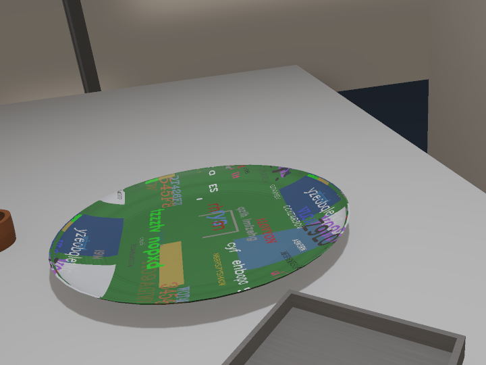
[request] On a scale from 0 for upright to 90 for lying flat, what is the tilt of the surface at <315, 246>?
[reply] 70°
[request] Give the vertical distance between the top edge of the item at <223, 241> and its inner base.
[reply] 0.5 inches
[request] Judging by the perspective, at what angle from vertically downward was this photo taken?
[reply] 69°
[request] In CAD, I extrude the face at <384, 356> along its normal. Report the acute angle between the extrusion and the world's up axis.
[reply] 0°
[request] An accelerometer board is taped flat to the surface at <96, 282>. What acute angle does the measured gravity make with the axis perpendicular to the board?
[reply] 18°
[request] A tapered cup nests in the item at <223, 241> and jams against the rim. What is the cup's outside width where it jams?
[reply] 7.7 inches
